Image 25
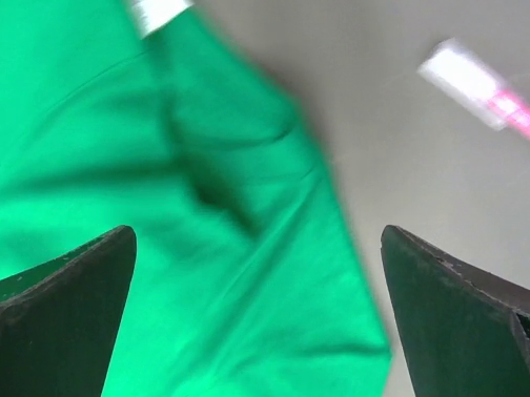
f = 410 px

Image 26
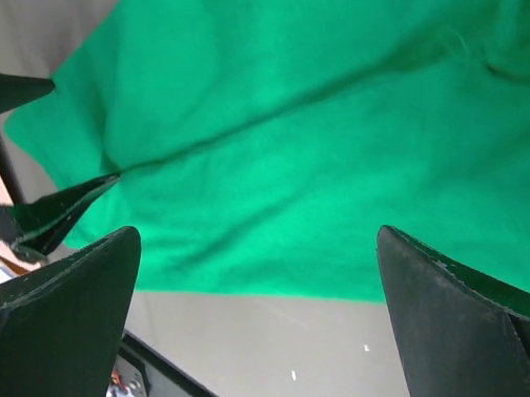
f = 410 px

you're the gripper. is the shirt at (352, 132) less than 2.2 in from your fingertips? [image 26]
no
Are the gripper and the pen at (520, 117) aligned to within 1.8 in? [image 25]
no
